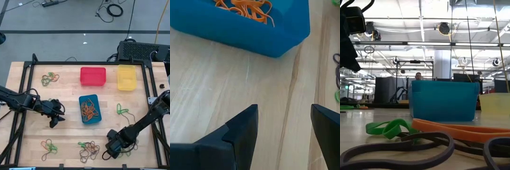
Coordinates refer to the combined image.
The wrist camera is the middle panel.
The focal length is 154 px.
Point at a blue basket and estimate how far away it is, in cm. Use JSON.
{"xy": [236, 23], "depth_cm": 17.3}
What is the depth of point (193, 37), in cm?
20.4
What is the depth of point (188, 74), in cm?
18.7
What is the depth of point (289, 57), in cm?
25.8
